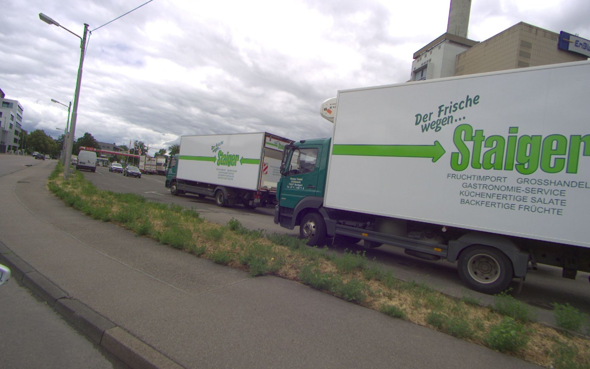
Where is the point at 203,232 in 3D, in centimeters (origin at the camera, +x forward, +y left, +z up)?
(660, 197, -101)

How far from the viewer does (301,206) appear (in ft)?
24.8

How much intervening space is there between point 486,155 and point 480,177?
0.35 m

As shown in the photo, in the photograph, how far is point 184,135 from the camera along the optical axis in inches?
752

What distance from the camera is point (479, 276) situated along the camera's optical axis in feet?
17.0

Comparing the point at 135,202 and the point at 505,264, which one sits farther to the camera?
the point at 135,202

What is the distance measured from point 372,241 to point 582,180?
136 inches

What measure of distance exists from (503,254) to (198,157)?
51.6 feet

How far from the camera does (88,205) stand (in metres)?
8.94

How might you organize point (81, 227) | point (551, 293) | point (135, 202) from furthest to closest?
point (135, 202) > point (81, 227) > point (551, 293)

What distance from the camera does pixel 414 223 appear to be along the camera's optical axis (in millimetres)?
6434

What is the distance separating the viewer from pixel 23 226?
5941 millimetres

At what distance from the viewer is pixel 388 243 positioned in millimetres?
6089

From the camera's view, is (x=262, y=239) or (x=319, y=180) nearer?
(x=262, y=239)

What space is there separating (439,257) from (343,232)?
1.98m

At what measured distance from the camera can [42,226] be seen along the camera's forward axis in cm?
610

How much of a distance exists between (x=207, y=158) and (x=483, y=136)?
47.2ft

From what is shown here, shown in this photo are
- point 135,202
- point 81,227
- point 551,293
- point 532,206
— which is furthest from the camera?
point 135,202

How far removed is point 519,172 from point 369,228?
277 centimetres

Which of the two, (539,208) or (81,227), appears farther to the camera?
(81,227)

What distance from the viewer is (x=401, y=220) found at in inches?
262

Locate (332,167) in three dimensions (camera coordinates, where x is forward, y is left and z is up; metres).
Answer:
(6.94, -0.85, 0.37)

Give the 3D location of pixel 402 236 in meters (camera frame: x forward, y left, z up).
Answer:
(6.44, -2.27, -1.07)
